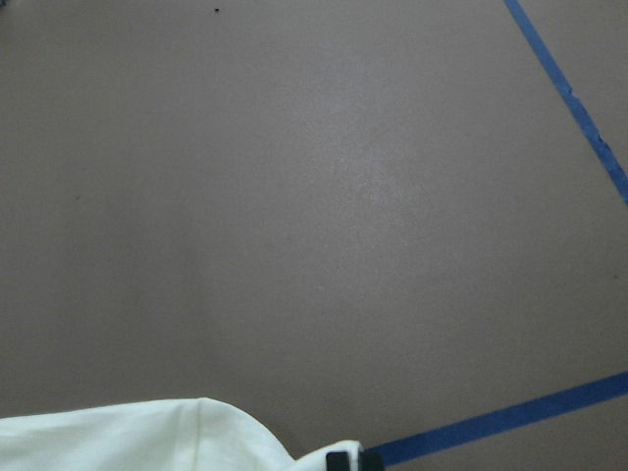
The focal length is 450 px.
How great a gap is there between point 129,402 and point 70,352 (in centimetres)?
4.4

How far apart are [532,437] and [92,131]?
316 millimetres

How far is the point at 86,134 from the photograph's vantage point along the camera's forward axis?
0.303 m

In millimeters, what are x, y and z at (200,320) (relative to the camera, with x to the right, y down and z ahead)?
(-63, 47, 249)

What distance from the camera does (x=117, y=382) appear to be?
0.780ft

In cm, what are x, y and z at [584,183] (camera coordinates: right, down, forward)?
(16.3, -3.1, 27.5)

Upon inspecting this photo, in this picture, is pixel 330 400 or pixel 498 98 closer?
pixel 330 400

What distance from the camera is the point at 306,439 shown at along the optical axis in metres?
0.223

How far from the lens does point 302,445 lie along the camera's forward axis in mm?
222

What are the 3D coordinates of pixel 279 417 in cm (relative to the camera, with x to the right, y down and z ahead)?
(-1.8, 9.2, 22.8)

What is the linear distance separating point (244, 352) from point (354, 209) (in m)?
0.104

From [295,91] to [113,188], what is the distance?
13.6 centimetres

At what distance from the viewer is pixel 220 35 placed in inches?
13.20

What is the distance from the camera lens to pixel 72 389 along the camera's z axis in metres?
0.237

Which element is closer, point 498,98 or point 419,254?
point 419,254

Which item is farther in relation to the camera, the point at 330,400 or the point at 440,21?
the point at 440,21

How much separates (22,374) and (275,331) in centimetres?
13.6

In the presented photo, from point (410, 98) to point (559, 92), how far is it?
9.9 cm

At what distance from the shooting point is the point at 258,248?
265mm

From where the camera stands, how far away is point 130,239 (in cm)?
27.0

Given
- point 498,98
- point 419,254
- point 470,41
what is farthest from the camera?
point 470,41

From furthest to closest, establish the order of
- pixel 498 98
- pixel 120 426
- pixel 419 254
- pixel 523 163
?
pixel 498 98, pixel 523 163, pixel 419 254, pixel 120 426

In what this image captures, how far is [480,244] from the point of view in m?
0.261
